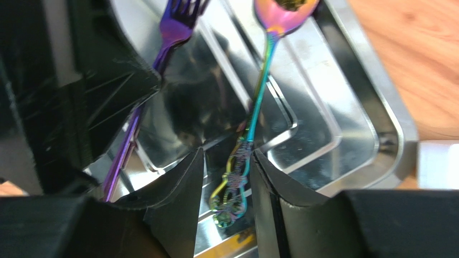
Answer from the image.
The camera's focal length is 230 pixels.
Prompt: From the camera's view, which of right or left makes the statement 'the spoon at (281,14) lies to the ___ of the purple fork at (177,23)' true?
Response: Right

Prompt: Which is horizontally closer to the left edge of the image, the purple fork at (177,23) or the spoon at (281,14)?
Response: The purple fork

